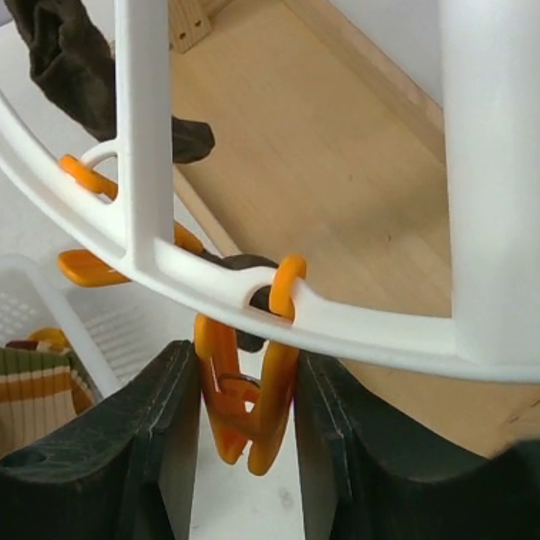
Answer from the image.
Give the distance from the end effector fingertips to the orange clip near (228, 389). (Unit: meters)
0.013m
